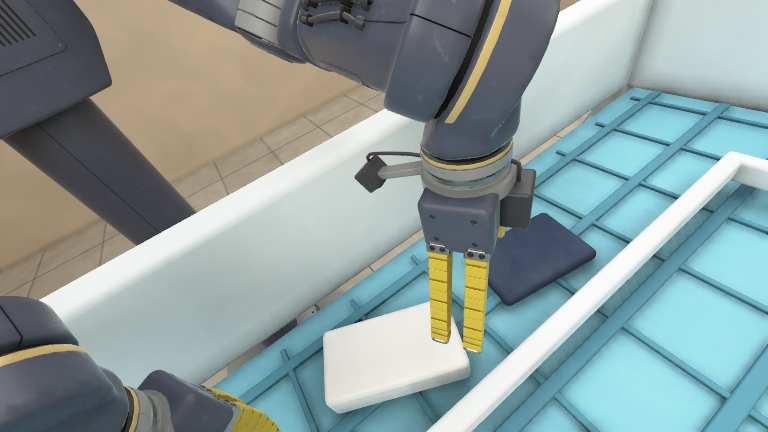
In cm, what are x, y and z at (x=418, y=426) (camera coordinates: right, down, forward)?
(3.9, 23.6, 34.6)

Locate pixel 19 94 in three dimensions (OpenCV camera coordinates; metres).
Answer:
(-0.558, -0.186, 0.472)

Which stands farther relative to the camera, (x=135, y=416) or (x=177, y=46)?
(x=177, y=46)

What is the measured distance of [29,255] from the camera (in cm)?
231.1

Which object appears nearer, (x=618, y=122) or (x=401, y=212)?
(x=401, y=212)

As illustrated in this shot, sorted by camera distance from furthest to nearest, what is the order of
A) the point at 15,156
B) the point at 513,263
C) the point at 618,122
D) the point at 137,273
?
1. the point at 15,156
2. the point at 618,122
3. the point at 513,263
4. the point at 137,273

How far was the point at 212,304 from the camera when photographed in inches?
15.63

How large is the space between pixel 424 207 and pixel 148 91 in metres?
2.785

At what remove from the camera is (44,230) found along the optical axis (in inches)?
90.00

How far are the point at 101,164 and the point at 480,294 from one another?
2.395 ft

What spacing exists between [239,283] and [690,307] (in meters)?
0.551

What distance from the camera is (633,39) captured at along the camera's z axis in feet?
2.092

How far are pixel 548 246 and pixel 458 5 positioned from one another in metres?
0.394

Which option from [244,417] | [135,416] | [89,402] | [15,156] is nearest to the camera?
[89,402]

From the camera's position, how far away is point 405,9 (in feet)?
0.518

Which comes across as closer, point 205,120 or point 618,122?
point 618,122

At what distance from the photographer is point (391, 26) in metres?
0.169

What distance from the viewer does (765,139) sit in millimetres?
505

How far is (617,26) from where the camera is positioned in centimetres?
58.3

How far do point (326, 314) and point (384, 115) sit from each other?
0.308m

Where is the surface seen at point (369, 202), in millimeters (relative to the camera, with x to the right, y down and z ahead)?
(-22, -20, 459)

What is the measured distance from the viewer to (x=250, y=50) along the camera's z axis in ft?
7.980

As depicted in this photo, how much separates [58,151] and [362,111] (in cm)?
231.0
